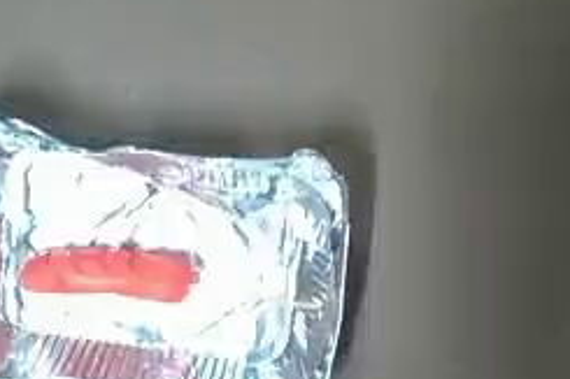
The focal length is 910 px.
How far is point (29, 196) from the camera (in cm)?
51.4
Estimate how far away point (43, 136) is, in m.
0.47
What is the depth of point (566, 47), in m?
0.50
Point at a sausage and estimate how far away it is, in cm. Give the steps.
Pixel: (105, 270)
Edges: (25, 265), (196, 278)
Size in pixels = √((196 − 25)² + (278 − 265)²) = 171 px
Real size ≈ 9.8 cm
Distance from the camera = focal length × real size ÷ size in pixels = 910 × 9.8 ÷ 171 = 52.2 cm
